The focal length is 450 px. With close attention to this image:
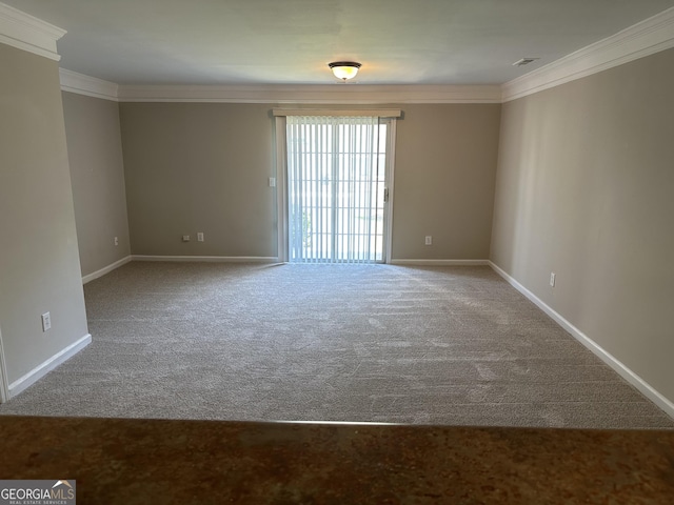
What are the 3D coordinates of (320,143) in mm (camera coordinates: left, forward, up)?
(211, 5754, 1407)

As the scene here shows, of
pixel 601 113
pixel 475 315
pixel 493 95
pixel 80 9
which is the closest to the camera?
pixel 80 9

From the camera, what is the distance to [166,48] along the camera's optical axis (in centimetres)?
350

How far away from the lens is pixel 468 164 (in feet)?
19.0

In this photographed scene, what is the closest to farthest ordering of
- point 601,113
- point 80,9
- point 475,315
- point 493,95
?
1. point 80,9
2. point 601,113
3. point 475,315
4. point 493,95

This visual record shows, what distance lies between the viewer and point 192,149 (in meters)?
5.82

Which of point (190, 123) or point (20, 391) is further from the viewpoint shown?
point (190, 123)

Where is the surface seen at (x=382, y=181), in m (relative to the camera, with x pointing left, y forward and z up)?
(-0.60, 5.88, 0.94)

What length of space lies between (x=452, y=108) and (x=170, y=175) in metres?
3.76

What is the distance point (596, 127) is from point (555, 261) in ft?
4.09

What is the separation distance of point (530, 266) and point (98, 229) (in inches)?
196

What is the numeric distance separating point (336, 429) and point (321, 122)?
5.44 meters

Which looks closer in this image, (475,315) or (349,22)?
(349,22)

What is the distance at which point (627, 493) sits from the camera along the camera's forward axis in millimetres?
508

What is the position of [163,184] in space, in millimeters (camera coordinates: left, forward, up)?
(2305, 5930, 904)

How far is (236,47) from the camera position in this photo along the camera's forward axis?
3469 millimetres

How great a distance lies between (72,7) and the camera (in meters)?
2.55

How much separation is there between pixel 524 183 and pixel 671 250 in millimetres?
2391

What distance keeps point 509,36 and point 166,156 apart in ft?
14.4

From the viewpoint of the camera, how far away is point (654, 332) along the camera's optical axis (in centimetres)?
276

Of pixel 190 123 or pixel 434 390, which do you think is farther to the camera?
pixel 190 123

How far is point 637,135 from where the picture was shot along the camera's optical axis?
2.95 meters

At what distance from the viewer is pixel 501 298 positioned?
4730 mm
